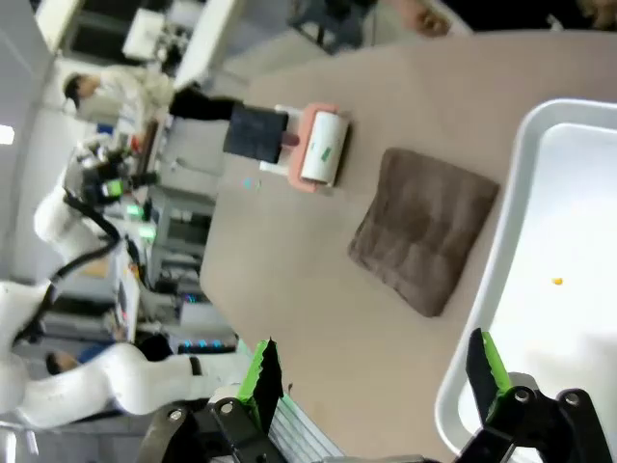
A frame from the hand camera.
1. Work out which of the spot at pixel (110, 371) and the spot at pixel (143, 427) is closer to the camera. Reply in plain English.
The spot at pixel (110, 371) is nearer.
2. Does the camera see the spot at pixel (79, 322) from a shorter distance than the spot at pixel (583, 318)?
no
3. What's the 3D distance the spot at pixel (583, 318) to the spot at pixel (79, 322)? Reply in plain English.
~524.7 cm
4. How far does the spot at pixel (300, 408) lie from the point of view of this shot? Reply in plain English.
Roughly 51.3 cm.
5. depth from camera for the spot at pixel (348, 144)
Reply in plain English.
It's about 51.7 cm away.
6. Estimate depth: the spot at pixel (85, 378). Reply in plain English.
I'd say 59.5 cm.
